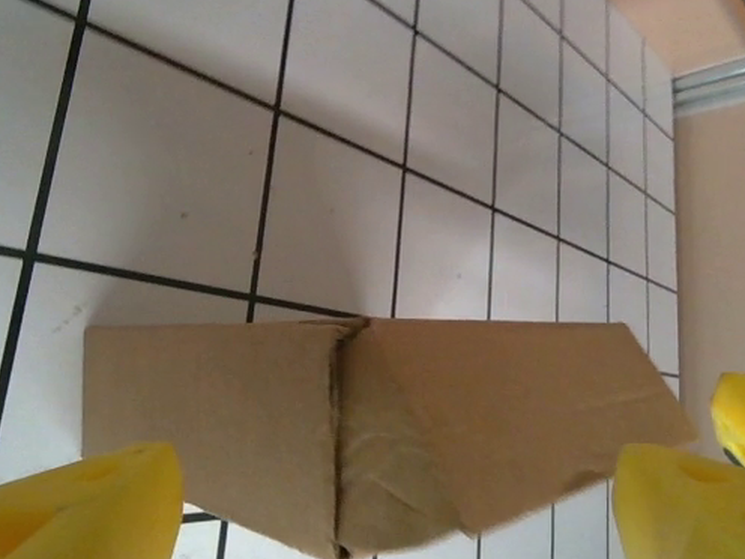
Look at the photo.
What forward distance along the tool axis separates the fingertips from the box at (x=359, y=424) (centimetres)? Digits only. 3
